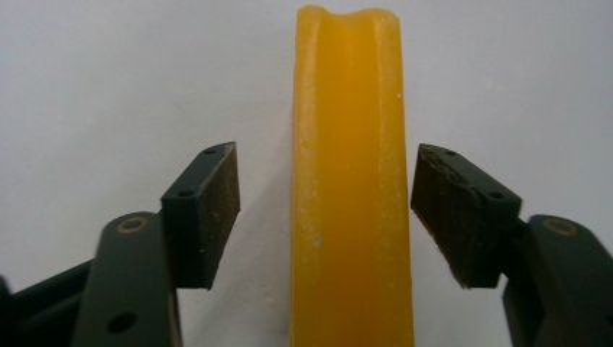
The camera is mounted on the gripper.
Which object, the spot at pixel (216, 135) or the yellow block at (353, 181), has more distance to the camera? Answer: I think the spot at pixel (216, 135).
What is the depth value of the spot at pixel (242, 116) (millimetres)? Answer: Roughly 150 mm from the viewpoint.
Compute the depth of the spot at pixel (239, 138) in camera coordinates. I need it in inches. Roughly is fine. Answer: Close to 6 in.
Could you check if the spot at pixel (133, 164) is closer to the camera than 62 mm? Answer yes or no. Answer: No.
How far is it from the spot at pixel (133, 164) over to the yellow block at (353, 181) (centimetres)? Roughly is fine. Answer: About 11 cm, straight-line.
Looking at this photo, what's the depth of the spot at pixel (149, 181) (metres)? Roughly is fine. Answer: Looks like 0.14 m.
